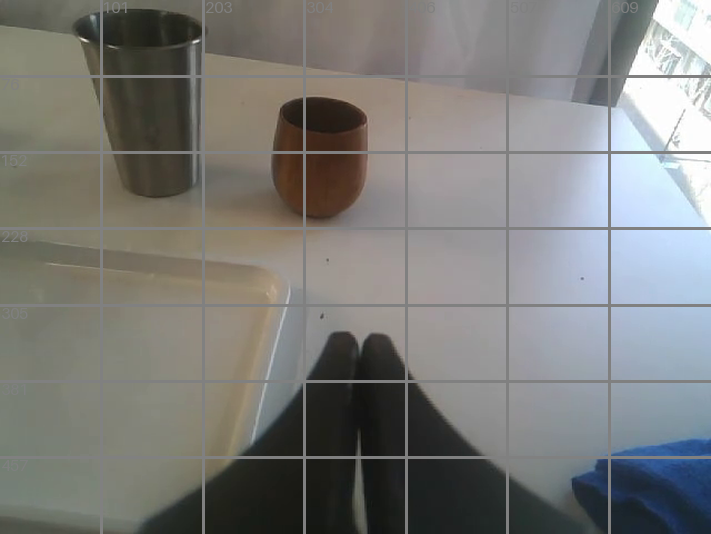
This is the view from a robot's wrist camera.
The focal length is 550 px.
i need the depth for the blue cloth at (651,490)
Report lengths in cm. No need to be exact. approx. 24 centimeters
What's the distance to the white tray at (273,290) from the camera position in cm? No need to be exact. approx. 36 centimeters
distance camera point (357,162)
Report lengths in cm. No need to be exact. approx. 41 centimeters
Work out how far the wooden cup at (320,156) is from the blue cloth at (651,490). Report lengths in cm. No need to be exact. approx. 28 centimeters
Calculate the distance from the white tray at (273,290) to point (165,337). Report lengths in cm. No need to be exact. approx. 7 centimeters
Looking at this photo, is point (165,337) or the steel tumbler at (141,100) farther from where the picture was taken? the steel tumbler at (141,100)
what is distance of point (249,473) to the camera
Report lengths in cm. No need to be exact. approx. 7 centimeters
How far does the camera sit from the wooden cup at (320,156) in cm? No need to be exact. approx. 40 centimeters
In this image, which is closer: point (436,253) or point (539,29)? point (436,253)
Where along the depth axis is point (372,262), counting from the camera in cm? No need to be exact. approx. 40 centimeters
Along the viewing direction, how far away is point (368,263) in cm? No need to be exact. approx. 40 centimeters
